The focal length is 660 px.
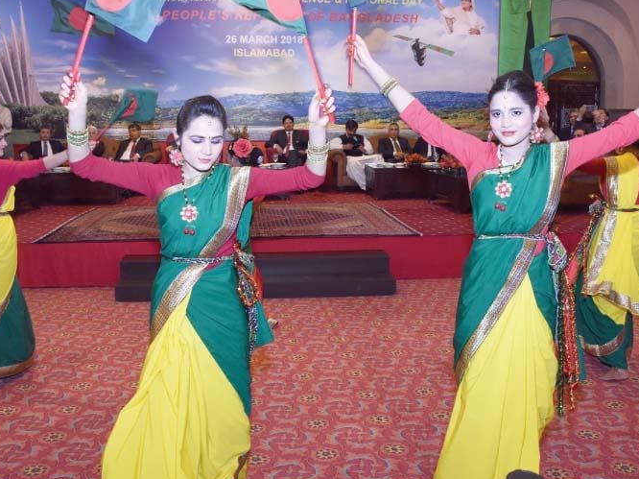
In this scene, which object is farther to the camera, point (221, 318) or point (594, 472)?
point (594, 472)

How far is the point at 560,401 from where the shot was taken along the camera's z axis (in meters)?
2.40

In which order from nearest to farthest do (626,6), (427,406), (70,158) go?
(70,158) < (427,406) < (626,6)

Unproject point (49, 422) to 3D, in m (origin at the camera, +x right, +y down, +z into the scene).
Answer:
(-1.23, 0.83, 2.96)

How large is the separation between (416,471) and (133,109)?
5.84 ft

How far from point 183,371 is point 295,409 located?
1313mm

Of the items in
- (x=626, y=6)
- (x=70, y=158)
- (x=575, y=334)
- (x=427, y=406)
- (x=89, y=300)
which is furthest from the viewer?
(x=626, y=6)

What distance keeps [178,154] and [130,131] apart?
24.7 ft

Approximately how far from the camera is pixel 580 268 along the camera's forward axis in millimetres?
3632

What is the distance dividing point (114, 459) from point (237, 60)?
879cm

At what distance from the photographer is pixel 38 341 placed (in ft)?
13.3

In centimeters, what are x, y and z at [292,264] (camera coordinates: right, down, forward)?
(-21, 19, 511)

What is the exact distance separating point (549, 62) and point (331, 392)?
6.22ft

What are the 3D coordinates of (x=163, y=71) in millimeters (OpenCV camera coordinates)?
(-2347, -2527, 9747)

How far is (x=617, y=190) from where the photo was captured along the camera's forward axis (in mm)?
3603

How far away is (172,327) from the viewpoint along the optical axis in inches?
76.1

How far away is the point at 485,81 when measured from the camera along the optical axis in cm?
1057

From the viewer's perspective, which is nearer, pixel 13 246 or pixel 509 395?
pixel 509 395

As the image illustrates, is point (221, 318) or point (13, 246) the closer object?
point (221, 318)

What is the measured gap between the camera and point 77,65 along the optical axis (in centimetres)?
177

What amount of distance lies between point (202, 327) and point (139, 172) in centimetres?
53

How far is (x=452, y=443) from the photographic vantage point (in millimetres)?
2166

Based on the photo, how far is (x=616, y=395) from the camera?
332cm
